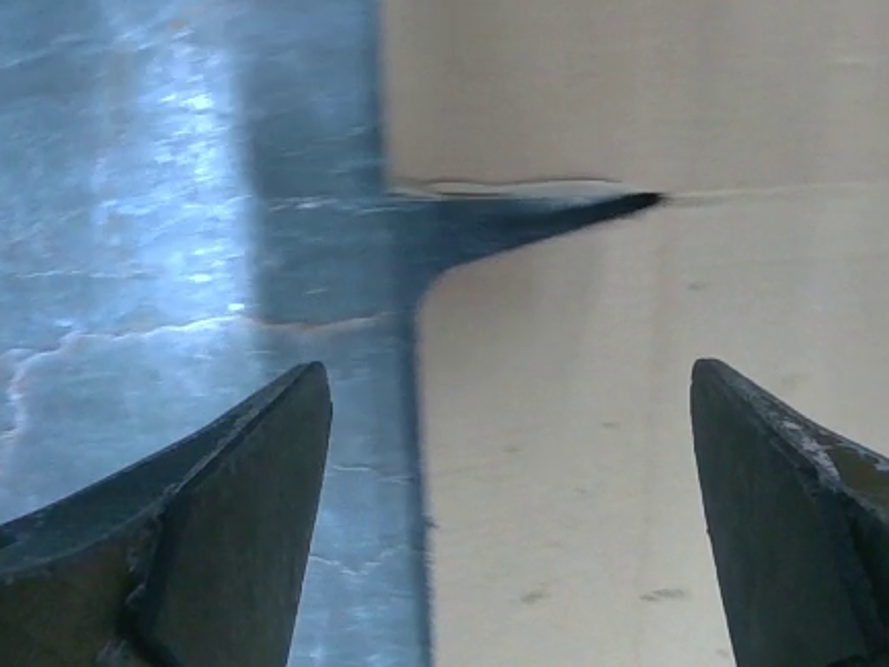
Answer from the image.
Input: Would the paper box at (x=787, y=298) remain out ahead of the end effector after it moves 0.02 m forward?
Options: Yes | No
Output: Yes
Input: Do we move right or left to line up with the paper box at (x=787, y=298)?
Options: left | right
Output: right
